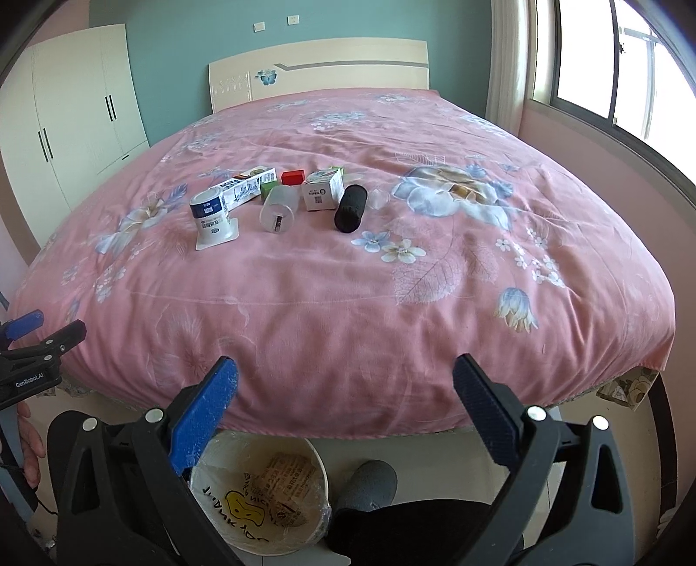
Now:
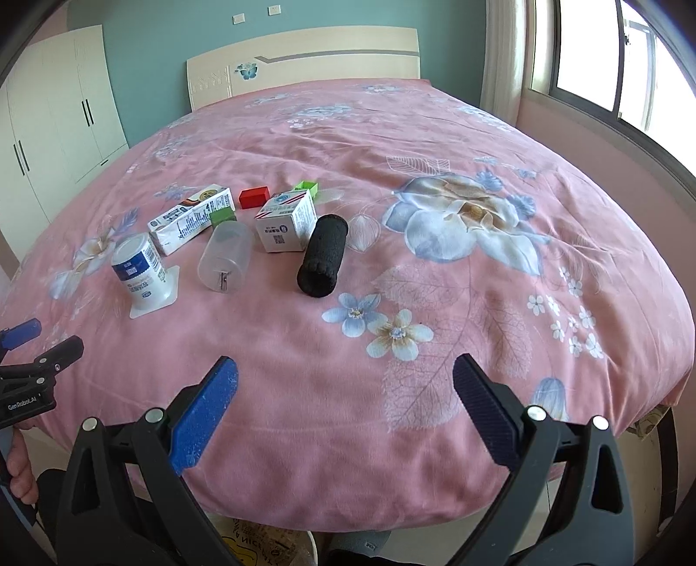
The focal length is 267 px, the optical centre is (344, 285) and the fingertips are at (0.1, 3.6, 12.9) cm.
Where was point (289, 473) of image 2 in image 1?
[326, 334]
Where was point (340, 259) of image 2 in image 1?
[362, 211]
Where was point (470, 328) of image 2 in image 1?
[451, 253]
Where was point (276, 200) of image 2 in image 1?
[316, 174]
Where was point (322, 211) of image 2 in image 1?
[349, 184]
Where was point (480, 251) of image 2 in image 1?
[461, 212]
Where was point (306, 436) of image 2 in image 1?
[341, 304]
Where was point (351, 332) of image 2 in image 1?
[370, 250]
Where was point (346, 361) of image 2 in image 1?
[368, 263]
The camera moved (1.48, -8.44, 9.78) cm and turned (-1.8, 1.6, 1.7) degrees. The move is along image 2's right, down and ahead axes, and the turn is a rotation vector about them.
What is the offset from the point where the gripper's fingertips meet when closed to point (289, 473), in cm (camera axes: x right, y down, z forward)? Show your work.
Same point in image 1: (326, 334)
Lens distortion: too large to triangulate
Estimated depth ≈ 14.1 cm
Right of the camera ≈ -3.7 cm
Down from the camera ≈ 12.3 cm
Offset = (right, down, depth) - fingertips = (-3.7, 12.3, 14.1) - (0.1, 3.6, 12.9) = (-3.8, 8.7, 1.2) cm
Between the fingers? no
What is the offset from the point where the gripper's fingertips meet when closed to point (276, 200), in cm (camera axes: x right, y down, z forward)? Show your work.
Same point in image 1: (316, 174)
Lens distortion: too large to triangulate
Estimated depth ≈ 26.6 cm
Right of the camera ≈ -7.2 cm
Down from the camera ≈ -9.0 cm
Offset = (right, down, depth) - fingertips = (-7.2, -9.0, 26.6) - (0.1, 3.6, 12.9) = (-7.3, -12.6, 13.7) cm
Between the fingers? no
